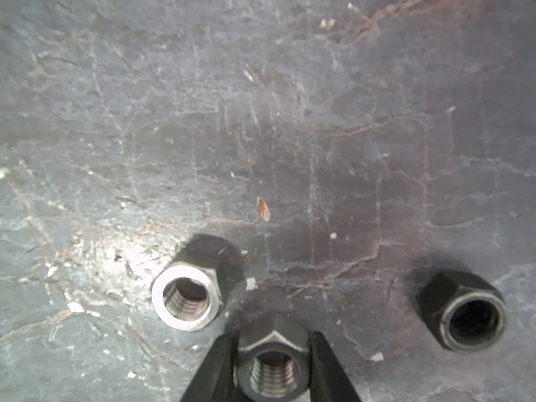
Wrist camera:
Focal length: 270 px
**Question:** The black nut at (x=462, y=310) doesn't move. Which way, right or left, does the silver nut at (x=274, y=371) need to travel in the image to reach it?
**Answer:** Right

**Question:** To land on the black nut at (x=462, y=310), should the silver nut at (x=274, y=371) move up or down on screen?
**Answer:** Up

